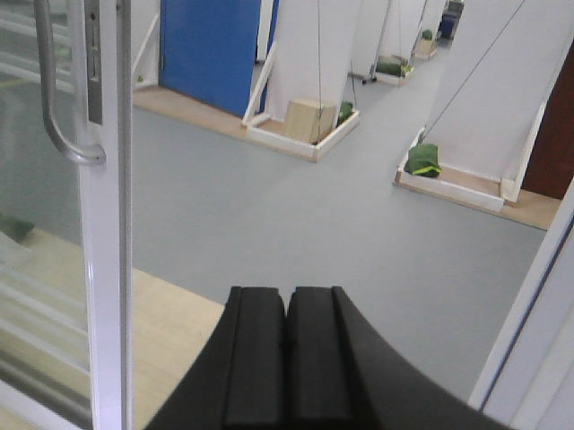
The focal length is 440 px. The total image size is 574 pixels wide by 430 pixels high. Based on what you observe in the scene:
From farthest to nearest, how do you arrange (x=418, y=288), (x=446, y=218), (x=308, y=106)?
(x=308, y=106) → (x=446, y=218) → (x=418, y=288)

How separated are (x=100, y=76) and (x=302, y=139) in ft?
7.775

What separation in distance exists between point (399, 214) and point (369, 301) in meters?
0.813

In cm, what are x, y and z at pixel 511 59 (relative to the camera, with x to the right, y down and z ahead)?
(139.2, -85.9, 277.6)

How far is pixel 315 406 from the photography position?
75 mm

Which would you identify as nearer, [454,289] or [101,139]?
[101,139]

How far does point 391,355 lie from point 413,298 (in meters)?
1.788

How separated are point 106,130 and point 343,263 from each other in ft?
4.629

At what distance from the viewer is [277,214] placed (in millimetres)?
2194

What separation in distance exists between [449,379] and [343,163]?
1.738 meters

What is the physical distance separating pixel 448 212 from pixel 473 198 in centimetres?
25.5

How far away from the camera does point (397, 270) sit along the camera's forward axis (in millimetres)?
1930

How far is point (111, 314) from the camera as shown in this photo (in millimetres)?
824

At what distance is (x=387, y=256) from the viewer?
201.2cm

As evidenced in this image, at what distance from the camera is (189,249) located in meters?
1.829

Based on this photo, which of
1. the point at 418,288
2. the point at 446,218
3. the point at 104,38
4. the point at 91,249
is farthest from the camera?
the point at 446,218

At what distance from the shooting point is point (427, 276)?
75.72 inches

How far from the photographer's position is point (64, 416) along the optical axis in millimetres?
1039

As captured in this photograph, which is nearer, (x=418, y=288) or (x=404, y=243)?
(x=418, y=288)

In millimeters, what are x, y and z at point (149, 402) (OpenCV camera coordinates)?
(-357, 535, 1166)

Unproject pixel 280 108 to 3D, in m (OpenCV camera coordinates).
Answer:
(-0.048, -0.690, 3.423)

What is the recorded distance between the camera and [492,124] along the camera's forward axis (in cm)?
295.8
